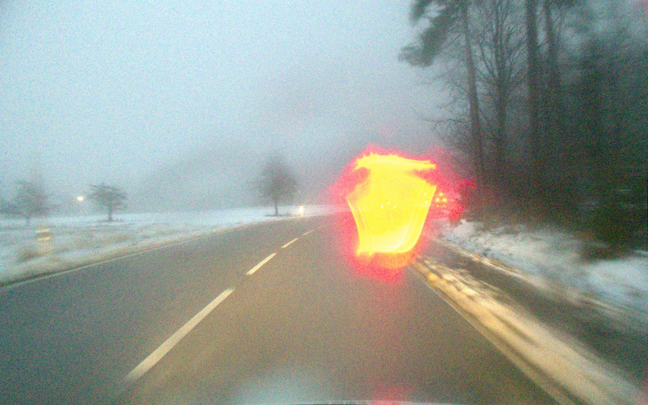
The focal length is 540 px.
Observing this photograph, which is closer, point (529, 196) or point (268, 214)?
point (529, 196)

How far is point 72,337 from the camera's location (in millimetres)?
5798

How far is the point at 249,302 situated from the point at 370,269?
494 cm

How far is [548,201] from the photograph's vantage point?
20.6 metres

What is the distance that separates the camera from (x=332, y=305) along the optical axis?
25.8ft

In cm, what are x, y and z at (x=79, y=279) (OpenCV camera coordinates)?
(-435, 133, 948)

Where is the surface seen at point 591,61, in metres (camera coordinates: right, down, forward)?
(7.85, -3.92, 16.31)

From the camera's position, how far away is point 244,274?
10.7m

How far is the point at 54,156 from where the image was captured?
11.5 m

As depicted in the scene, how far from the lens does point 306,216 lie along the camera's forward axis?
158ft

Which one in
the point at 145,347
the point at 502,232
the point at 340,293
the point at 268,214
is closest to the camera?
the point at 145,347

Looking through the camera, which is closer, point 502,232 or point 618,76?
point 618,76

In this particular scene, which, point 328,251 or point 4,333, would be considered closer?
point 4,333

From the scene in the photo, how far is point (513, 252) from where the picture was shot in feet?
57.1

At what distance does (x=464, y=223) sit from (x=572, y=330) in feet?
78.9

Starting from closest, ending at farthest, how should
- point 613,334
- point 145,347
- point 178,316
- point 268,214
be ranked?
point 145,347, point 613,334, point 178,316, point 268,214

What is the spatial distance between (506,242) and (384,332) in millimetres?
14070

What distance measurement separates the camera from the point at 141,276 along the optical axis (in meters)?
10.2

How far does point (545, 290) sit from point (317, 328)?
14.1 feet

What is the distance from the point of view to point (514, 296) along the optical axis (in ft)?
27.5

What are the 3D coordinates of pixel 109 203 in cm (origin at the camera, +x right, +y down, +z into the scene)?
(-2740, 46, 6780)

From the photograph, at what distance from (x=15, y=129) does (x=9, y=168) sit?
0.77 m

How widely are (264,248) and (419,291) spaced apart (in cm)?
788
